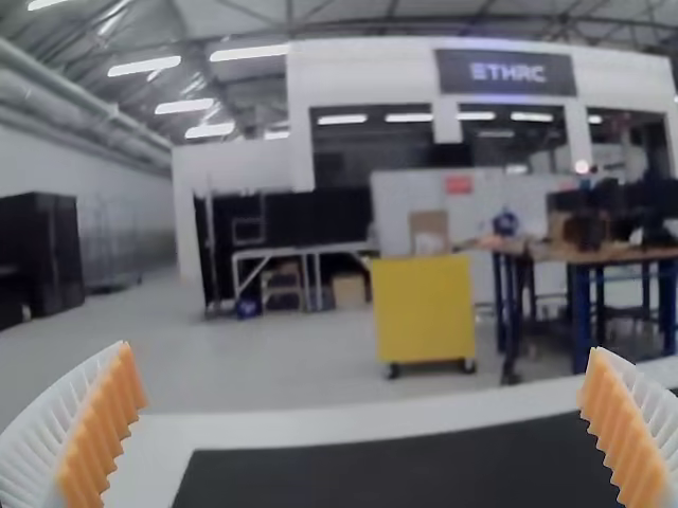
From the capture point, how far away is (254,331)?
623.9cm

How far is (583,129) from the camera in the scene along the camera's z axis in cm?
736.5

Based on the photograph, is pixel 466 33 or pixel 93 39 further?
pixel 466 33

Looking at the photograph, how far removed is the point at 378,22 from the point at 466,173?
260.8 cm

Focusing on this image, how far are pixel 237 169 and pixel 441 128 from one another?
10.201 ft

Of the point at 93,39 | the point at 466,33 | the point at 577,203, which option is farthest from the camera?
the point at 466,33

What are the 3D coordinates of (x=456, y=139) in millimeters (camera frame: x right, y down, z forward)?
(1205, -1668, 7573)

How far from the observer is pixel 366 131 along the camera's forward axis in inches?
300.16

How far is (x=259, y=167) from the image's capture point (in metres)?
8.529

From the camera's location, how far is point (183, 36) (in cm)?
733.6

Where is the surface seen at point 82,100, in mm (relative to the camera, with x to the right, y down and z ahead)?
(-4081, -2372, 7188)

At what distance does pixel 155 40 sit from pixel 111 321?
12.967 feet

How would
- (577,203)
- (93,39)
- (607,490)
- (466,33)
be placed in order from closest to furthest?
1. (607,490)
2. (577,203)
3. (93,39)
4. (466,33)

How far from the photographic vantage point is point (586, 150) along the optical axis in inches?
290.26

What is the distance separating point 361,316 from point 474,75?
3589mm

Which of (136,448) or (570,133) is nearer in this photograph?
(136,448)

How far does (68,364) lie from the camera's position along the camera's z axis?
179.90 inches

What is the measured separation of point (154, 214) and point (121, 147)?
4.885ft

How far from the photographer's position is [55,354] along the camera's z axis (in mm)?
4909

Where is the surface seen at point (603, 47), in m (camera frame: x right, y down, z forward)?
(3.488, -3.190, 7.359)

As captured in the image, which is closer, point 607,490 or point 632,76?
point 607,490

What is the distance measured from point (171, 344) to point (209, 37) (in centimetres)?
447.3

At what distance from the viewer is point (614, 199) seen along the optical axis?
3.908 m
